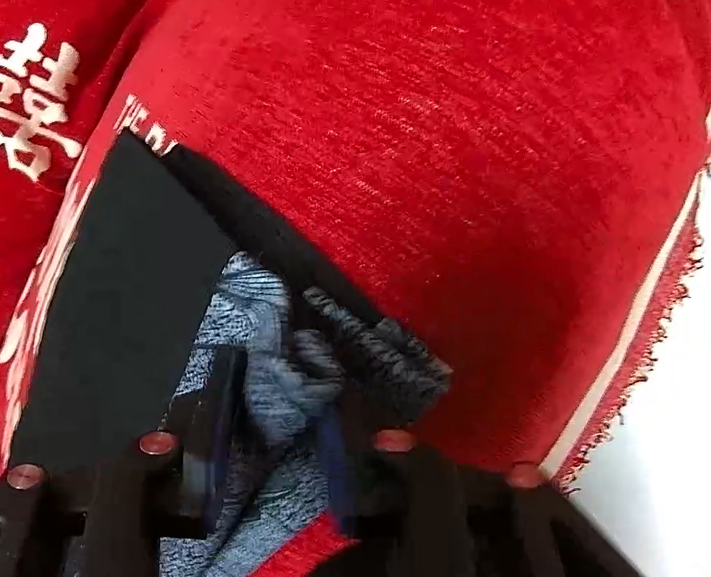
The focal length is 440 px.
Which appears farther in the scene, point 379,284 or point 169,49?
point 169,49

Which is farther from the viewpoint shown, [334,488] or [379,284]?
[379,284]

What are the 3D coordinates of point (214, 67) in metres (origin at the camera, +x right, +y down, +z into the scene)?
(-0.070, -0.115, 0.201)

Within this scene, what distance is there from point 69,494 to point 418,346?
102 millimetres

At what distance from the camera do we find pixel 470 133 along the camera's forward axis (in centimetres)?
13.6

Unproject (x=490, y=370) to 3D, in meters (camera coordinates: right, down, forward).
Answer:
(0.046, 0.028, 0.142)

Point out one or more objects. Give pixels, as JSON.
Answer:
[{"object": "patterned band", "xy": [274, 374]}]

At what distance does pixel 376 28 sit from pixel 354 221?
0.078 meters

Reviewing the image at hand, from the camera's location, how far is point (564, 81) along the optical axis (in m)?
0.128

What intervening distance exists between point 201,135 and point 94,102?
373 millimetres

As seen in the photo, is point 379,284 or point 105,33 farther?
point 105,33

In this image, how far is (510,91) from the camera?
0.432 ft

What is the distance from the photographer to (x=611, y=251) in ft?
0.472

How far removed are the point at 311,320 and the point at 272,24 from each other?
0.144m

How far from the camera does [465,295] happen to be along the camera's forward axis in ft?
0.456

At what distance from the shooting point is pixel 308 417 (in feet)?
0.342

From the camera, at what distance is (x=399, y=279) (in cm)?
14.1

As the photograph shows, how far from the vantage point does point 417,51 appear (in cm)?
14.1
